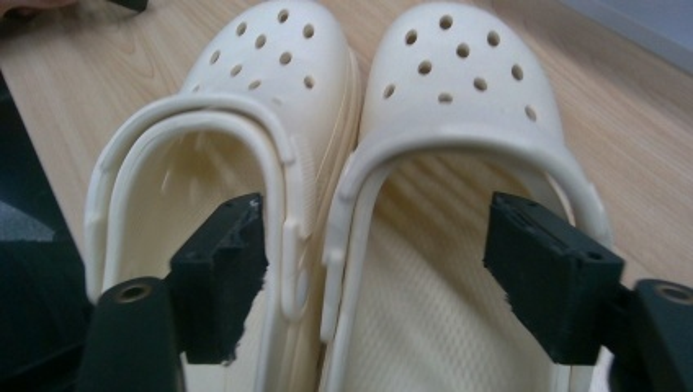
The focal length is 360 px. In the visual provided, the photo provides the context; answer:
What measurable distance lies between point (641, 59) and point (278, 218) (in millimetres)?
259

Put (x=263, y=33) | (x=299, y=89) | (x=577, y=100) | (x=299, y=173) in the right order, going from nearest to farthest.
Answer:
1. (x=299, y=173)
2. (x=299, y=89)
3. (x=263, y=33)
4. (x=577, y=100)

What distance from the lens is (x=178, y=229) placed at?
7.51 inches

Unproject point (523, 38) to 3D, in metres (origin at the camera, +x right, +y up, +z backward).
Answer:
(0.126, 0.112, -0.250)

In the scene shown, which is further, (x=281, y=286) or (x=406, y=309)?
(x=406, y=309)

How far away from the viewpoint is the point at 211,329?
6.9 cm

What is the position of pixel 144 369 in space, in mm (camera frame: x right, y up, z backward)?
(-28, -24, -49)

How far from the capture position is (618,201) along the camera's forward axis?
195 mm

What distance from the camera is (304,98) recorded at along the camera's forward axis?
16.3 cm

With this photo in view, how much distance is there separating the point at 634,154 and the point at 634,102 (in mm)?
38

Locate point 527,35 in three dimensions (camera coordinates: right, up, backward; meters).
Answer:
(0.129, 0.114, -0.251)

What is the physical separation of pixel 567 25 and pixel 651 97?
0.244ft

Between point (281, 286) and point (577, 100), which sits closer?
point (281, 286)

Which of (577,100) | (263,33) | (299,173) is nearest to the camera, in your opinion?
(299,173)

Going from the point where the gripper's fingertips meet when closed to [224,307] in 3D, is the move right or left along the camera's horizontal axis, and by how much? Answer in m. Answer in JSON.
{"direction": "left", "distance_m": 0.033}

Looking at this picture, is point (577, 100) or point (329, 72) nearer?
point (329, 72)

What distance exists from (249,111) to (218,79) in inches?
2.78

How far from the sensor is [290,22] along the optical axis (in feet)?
0.632

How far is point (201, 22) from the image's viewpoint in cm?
30.6

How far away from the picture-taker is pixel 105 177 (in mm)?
138

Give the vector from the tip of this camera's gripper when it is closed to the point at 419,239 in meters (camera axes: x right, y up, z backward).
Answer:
(0.029, -0.016, -0.069)

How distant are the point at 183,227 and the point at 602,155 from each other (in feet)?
0.796

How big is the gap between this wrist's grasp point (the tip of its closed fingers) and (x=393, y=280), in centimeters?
7.6

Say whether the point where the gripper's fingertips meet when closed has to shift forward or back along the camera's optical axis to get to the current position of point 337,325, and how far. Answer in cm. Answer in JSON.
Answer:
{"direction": "forward", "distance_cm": 2.5}

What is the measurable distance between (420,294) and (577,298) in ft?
0.362

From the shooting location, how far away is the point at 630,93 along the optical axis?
220mm

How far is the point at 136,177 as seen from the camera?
0.467ft
